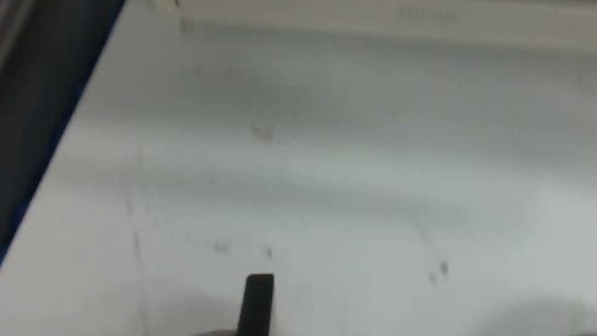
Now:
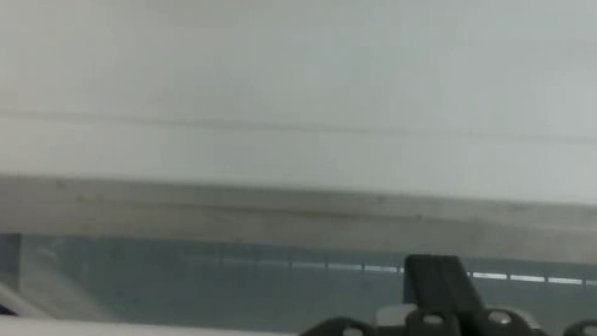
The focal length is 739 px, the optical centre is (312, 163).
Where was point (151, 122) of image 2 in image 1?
out of view
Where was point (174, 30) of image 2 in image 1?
out of view
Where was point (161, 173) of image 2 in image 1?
out of view
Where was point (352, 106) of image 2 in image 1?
out of view
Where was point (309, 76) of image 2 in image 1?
out of view
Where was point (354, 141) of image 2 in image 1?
out of view
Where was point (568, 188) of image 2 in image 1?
out of view
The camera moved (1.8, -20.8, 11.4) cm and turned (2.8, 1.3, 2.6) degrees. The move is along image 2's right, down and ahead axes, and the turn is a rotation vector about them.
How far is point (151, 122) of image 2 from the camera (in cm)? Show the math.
Match in image 1: out of view, so can't triangulate
Depth ≈ 23.4 cm
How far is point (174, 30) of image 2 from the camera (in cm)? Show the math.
Match in image 1: out of view, so can't triangulate
Depth ≈ 24.8 cm
